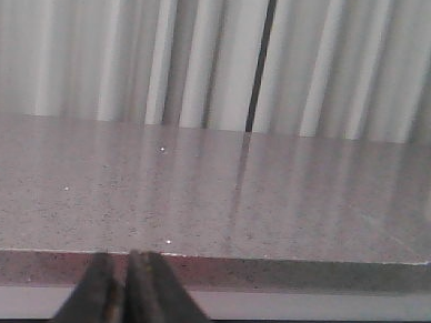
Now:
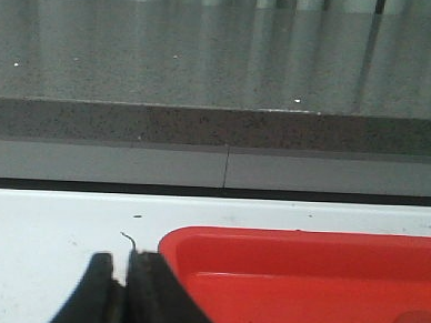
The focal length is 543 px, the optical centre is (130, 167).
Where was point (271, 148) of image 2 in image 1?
hidden
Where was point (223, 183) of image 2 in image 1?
hidden
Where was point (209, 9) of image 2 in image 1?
[102, 126]
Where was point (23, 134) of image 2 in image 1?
out of view
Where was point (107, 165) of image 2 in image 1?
out of view
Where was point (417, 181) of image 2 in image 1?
[269, 308]
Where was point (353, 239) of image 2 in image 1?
out of view
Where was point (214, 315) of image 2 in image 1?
out of view
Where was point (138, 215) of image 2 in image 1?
out of view
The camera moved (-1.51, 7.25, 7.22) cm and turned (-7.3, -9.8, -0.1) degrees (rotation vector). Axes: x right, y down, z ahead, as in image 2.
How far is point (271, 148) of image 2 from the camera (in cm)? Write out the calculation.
Same point in image 1: hidden, so can't triangulate
Depth ≈ 52.9 cm
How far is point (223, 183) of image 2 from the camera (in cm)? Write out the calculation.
Same point in image 1: hidden, so can't triangulate
Depth ≈ 55.5 cm
